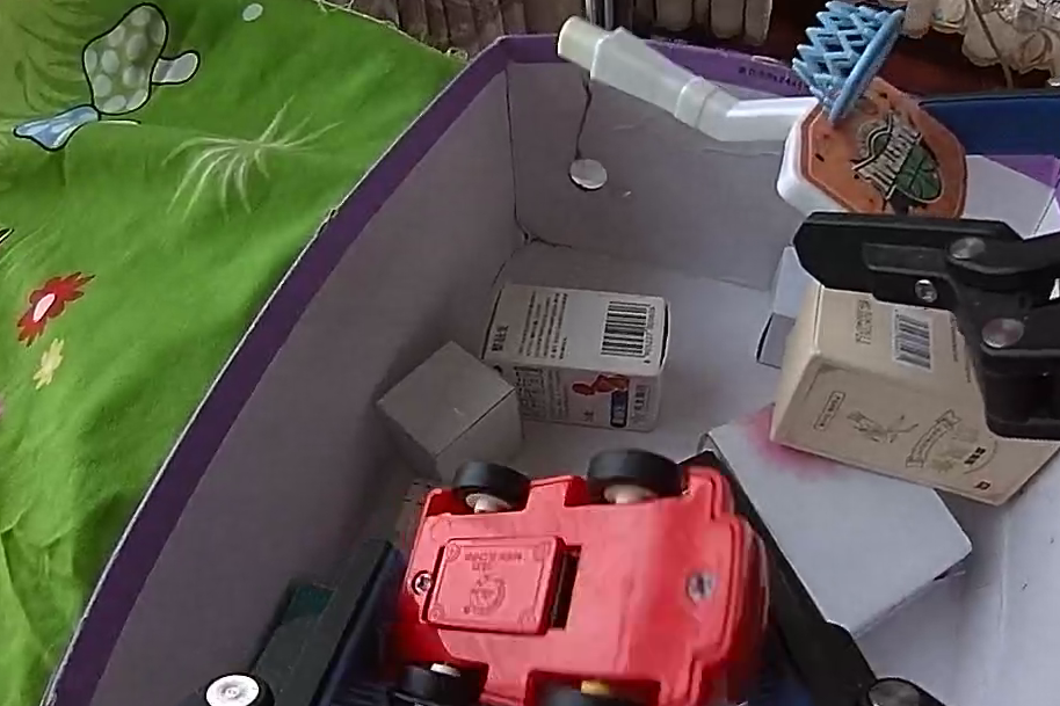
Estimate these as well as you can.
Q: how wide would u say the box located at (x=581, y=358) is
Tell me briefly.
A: The box located at (x=581, y=358) is approximately 67 mm in width.
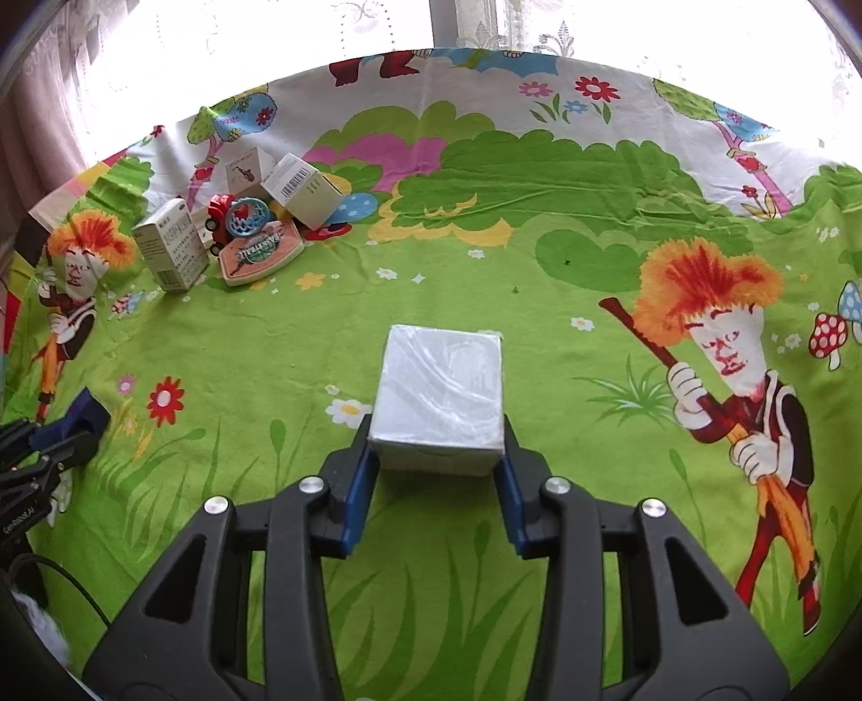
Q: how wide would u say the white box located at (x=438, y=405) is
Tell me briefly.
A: The white box located at (x=438, y=405) is approximately 37 mm in width.
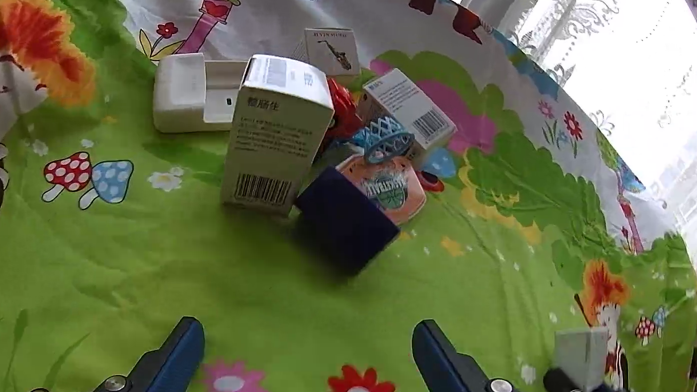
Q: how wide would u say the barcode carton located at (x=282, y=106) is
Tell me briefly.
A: The barcode carton located at (x=282, y=106) is approximately 39 mm in width.
